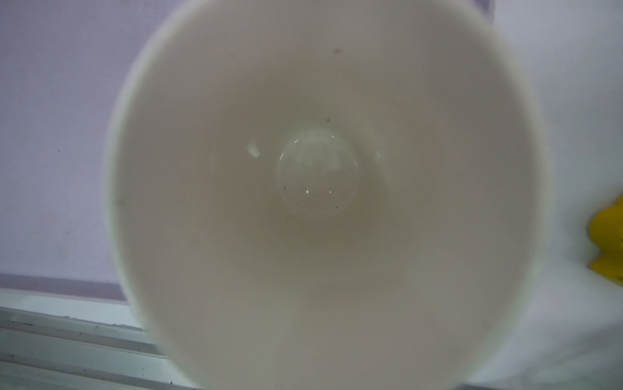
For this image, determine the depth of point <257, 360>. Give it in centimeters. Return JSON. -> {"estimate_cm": 6.1}
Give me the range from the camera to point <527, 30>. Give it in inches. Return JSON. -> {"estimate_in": 5.0}
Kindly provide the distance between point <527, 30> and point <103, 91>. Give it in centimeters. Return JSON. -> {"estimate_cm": 27.8}
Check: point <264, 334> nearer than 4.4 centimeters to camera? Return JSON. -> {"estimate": false}
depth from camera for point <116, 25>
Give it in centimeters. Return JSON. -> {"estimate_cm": 15.1}
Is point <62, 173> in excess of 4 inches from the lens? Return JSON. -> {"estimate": true}
